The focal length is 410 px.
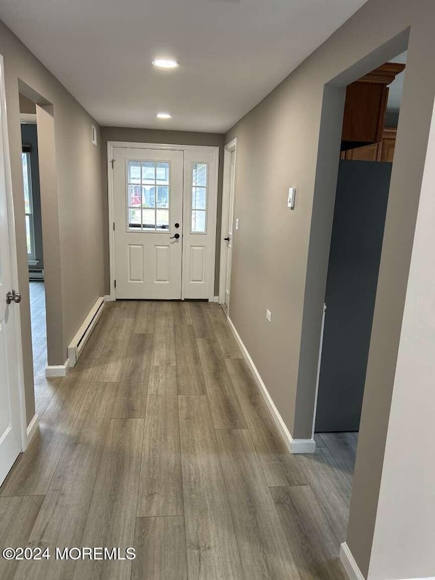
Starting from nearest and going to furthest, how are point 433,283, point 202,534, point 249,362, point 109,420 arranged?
point 433,283 → point 202,534 → point 109,420 → point 249,362

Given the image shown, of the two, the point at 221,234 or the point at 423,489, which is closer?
the point at 423,489

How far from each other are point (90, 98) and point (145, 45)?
156 cm

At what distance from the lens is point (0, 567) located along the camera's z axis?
168 cm

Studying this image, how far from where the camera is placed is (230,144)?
16.4 feet

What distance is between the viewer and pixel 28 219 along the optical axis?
711 cm

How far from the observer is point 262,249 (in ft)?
11.0

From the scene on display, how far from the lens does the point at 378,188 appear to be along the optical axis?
245 centimetres

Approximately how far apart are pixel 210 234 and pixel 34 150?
3.50 m

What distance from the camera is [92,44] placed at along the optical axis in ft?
7.55

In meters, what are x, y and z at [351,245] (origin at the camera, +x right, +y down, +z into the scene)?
(0.81, -0.27, 2.51)

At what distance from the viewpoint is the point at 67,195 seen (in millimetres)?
3514

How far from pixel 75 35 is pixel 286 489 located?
266 cm

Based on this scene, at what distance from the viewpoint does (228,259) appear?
17.6 ft

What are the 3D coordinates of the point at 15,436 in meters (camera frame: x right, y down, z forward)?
(-1.13, 0.82, 2.30)

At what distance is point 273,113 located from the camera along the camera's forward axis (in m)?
3.12

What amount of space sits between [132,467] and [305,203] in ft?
5.89

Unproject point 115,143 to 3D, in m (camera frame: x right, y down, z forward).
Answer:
(-1.31, -1.89, 5.34)

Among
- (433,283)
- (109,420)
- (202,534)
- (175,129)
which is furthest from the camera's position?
(175,129)

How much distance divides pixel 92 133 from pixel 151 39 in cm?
275

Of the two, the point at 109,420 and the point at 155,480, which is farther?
the point at 109,420

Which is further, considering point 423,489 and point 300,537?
point 300,537

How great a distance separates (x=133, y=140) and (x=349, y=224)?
377 centimetres
